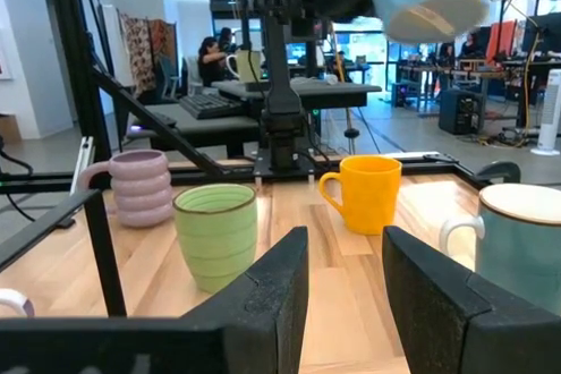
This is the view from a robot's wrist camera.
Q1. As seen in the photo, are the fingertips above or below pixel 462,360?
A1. above

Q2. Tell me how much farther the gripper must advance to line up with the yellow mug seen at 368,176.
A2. 37.5cm

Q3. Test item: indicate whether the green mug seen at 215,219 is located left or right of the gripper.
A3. left

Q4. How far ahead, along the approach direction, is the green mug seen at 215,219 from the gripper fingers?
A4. 22.9cm

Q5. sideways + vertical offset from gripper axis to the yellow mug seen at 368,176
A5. right 6.3cm, down 11.8cm

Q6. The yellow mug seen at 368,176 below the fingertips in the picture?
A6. no

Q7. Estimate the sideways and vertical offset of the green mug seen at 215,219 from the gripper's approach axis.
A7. left 10.8cm, down 11.0cm

